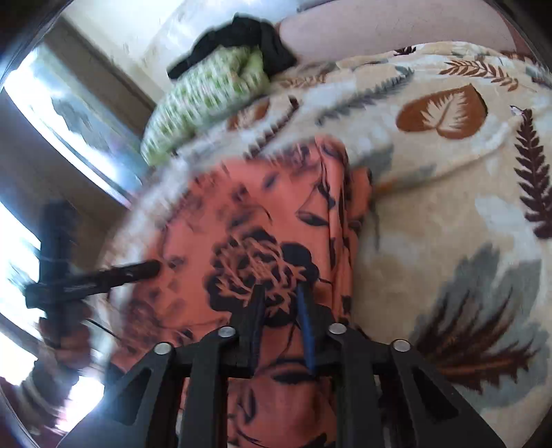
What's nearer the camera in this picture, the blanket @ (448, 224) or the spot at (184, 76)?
The blanket @ (448, 224).
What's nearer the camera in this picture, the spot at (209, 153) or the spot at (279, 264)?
The spot at (279, 264).
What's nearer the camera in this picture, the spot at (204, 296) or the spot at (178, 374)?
The spot at (178, 374).
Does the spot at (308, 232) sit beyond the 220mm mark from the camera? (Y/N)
N.
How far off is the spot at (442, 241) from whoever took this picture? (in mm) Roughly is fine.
117mm.
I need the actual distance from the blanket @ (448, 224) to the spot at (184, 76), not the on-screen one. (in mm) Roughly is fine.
715mm.
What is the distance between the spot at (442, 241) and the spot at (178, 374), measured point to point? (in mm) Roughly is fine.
169mm.
